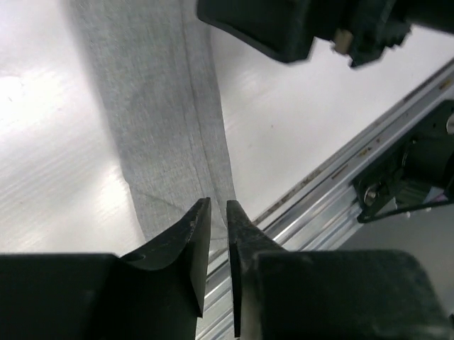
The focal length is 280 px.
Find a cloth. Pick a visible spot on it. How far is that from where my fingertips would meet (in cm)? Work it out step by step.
Where the fingertips would meet: pixel (218, 204), depth ≈ 14.9 cm
Cloth: pixel (149, 46), depth ≈ 21.0 cm
Forward = object depth − fingertip depth = 21.0 − 14.9 = 6.1 cm
Right of the fingertips ≈ -5.5 cm
Down from the fingertips ≈ -11.3 cm
Distance = √(forward² + right² + down²) = √(6.1² + (-5.5)² + (-11.3)²) = 14.0 cm
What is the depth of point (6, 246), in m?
0.210
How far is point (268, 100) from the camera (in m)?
0.273
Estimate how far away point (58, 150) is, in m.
0.209
